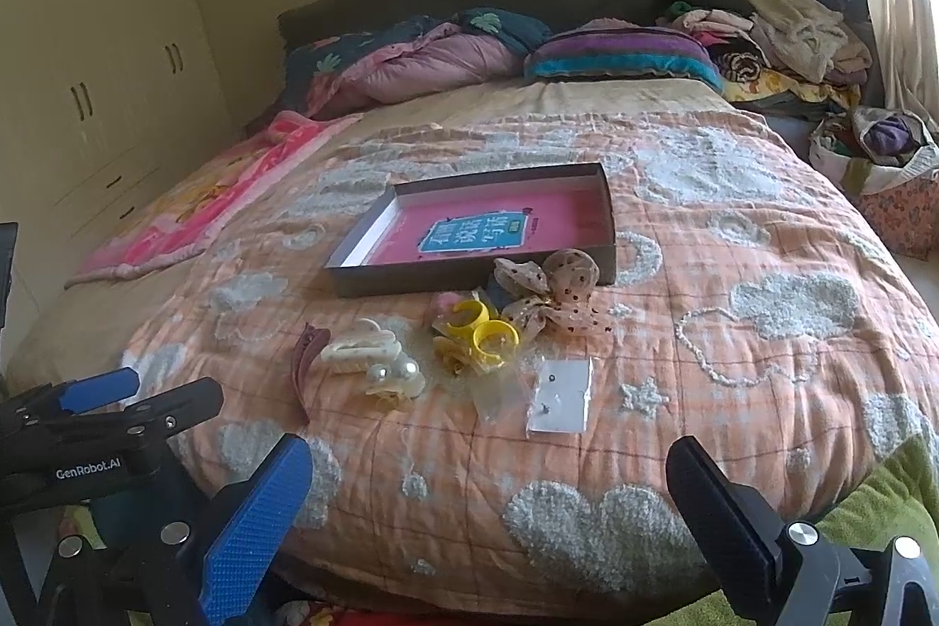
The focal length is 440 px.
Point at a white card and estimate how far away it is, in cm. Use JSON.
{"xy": [558, 409], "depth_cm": 30.3}
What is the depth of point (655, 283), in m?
0.390
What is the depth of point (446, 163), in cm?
72.0
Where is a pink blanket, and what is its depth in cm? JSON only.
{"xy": [254, 166], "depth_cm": 100.4}
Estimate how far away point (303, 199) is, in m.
0.763
